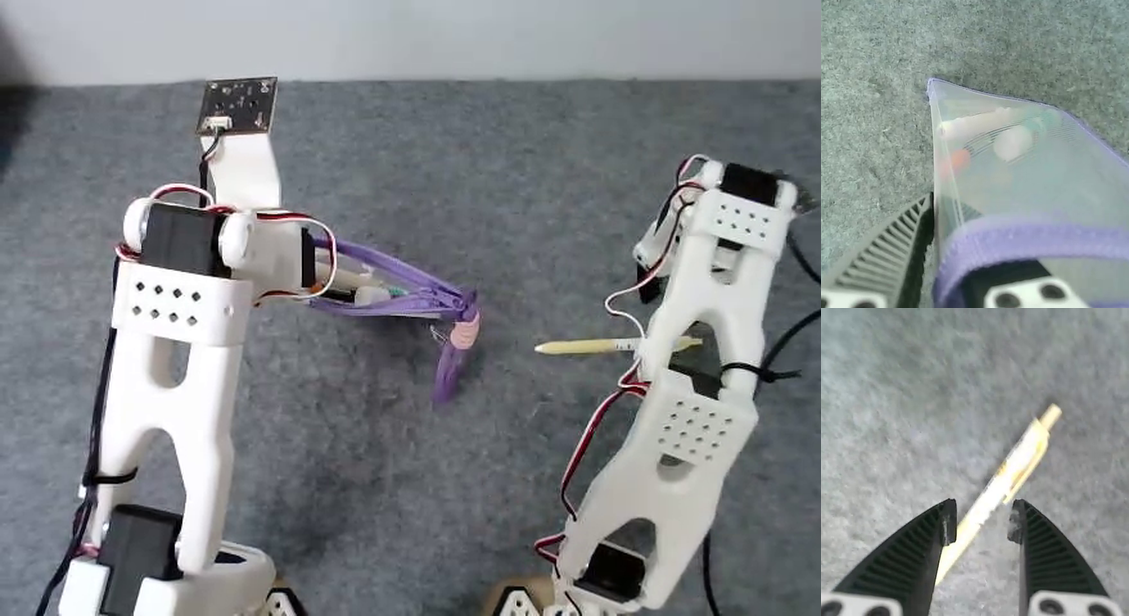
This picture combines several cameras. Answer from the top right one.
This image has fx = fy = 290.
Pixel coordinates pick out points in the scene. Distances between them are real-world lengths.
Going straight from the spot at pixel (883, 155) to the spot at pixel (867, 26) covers 11.8 centimeters.
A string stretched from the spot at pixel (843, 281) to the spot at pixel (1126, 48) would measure 31.9 centimeters.
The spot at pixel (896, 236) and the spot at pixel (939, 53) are 20.8 centimeters apart.
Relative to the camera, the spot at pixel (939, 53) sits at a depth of 26.9 centimeters.
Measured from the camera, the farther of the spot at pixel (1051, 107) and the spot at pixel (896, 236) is the spot at pixel (1051, 107).
